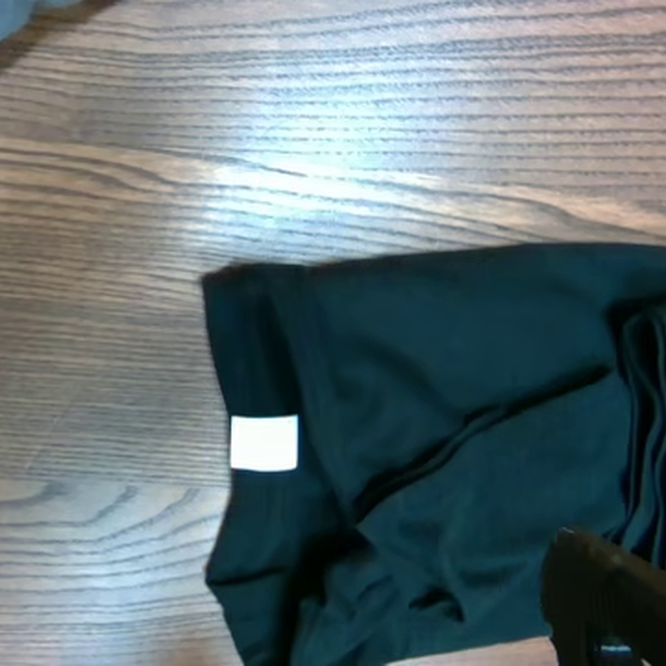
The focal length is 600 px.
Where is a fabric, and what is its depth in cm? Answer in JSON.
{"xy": [539, 389], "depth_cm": 30.5}
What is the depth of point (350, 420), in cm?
29.6
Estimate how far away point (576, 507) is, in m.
0.307
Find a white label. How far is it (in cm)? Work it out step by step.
Location: (263, 441)
Opposite edges: (230, 443), (296, 443)
Span in the image = 296 - 230 = 66 px
Actual span ≈ 3.3 cm
Distance from the camera = focal length · actual span / span in the image = 600 · 3.3 / 66 = 30.0 cm
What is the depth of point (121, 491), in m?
0.301
